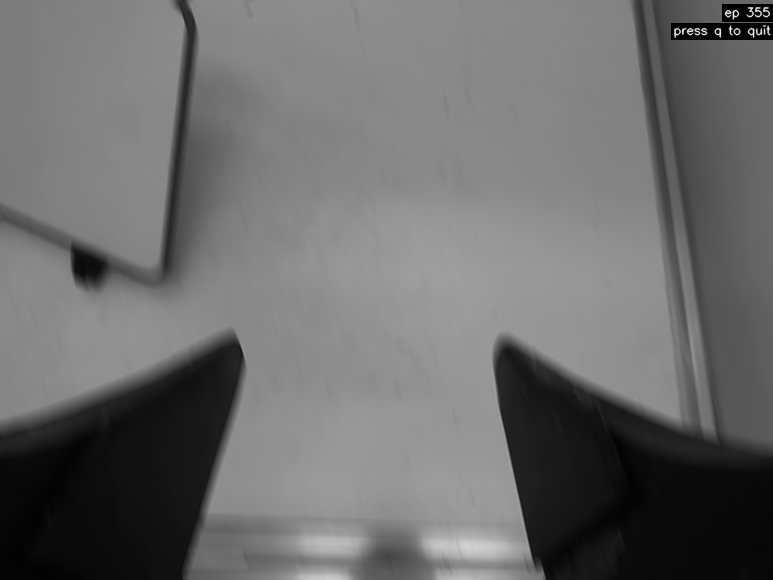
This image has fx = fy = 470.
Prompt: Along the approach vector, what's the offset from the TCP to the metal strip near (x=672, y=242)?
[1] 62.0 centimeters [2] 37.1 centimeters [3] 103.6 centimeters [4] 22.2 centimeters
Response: [4]

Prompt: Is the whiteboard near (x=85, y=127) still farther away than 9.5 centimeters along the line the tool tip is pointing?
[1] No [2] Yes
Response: [2]

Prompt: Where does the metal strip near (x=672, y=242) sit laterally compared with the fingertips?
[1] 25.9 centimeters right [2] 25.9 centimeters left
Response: [1]

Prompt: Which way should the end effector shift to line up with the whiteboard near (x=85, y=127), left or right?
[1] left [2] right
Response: [1]

